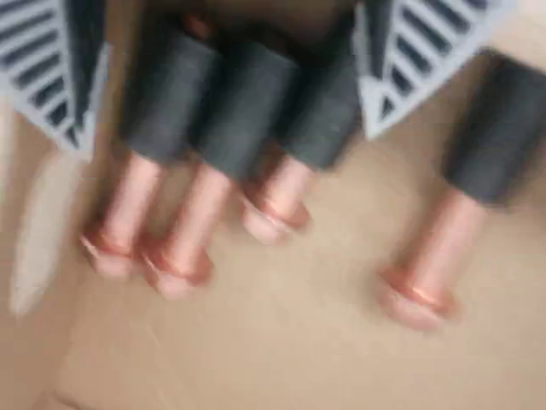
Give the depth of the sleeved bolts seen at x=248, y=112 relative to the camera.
118 mm
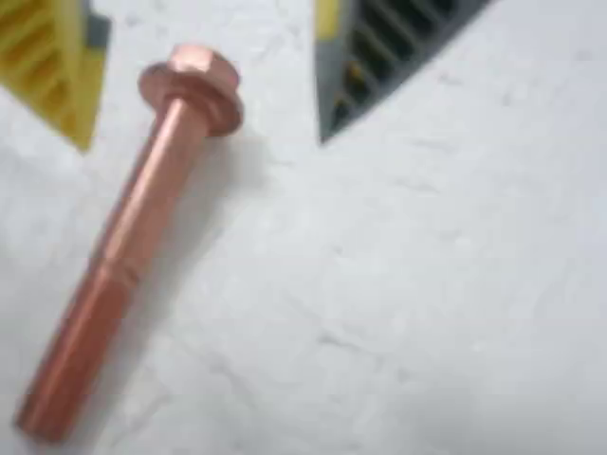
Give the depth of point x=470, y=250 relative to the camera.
168 mm
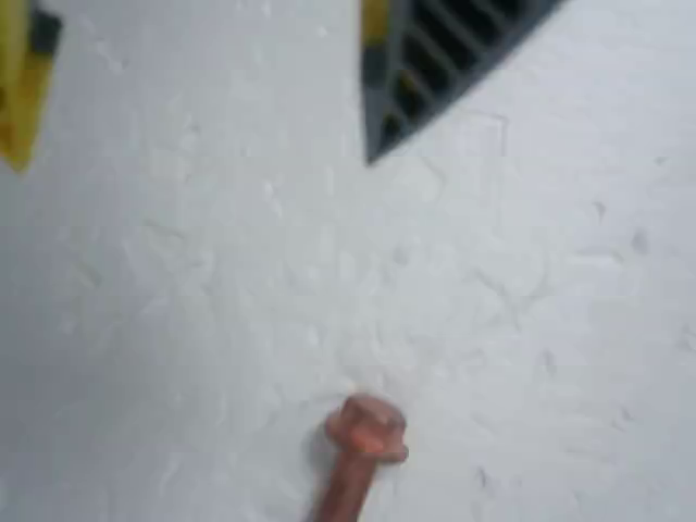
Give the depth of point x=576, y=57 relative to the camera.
252 mm
